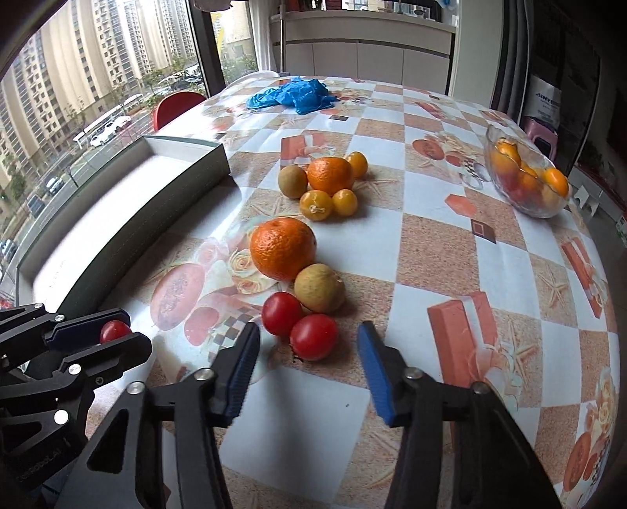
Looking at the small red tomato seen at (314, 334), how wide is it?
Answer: 1 inch
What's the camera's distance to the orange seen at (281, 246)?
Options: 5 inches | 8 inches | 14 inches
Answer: 5 inches
